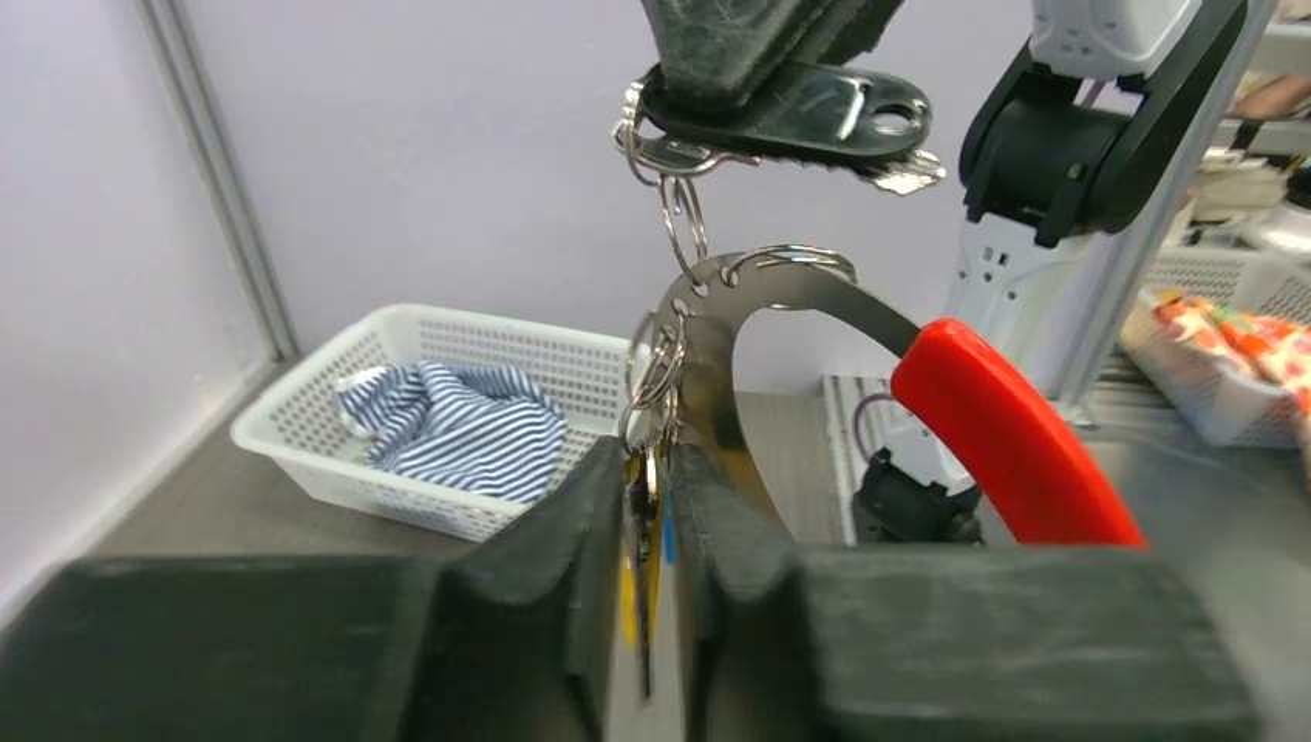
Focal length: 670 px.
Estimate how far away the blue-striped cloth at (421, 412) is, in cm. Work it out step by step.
Physical span ≈ 24.6 cm
Endpoints: (338, 393), (562, 446)
Apparent span = sqrt((562 - 338)^2 + (446 - 393)^2) = 230 px
Distance from the camera = focal length * physical span / apparent span = 670 * 24.6 / 230 = 71.7 cm
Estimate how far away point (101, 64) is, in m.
0.635
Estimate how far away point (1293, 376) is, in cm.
66.0
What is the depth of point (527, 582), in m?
0.070
